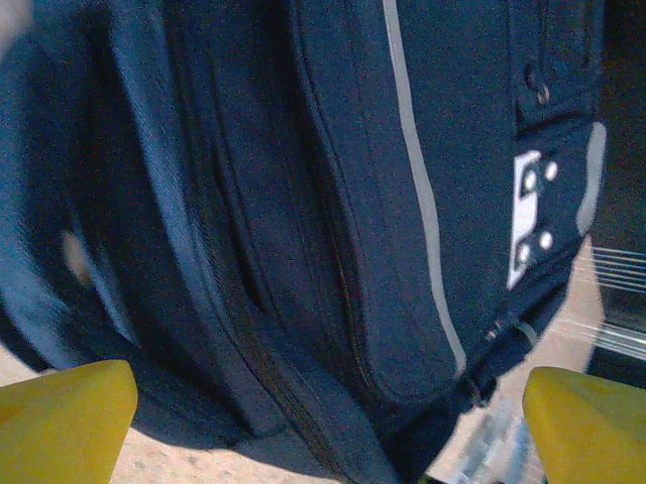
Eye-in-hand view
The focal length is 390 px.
[request] The spot at pixel (480, 296) is how far from the camera (m)? Leave out the unit.
[reply] 0.261
[request] How far is the spot at pixel (461, 232) from me, looking through this camera (m)? Leave out the unit.
[reply] 0.232
[request] i need the depth for the spot at pixel (447, 412)
(Unit: m) Leave out the unit.
[reply] 0.239
[request] Is the spot at pixel (622, 58) nearer the camera than the spot at pixel (209, 125) is? Yes or no?
[reply] no
[request] How distant is the spot at pixel (209, 125) from the spot at pixel (461, 232) (m)? Leave out the unit.
[reply] 0.161
[request] Which is nearer to the camera, would you say: the spot at pixel (565, 269) or the spot at pixel (306, 320)?
[reply] spot at pixel (306, 320)
[request] what's the real distance the spot at pixel (306, 320) to the spot at pixel (565, 269)
(Unit: m) Leave out the unit.
[reply] 0.335
[request] Say how far the spot at pixel (480, 296) is from the spot at pixel (447, 412). (Unit: m) Leave out the unit.
[reply] 0.077
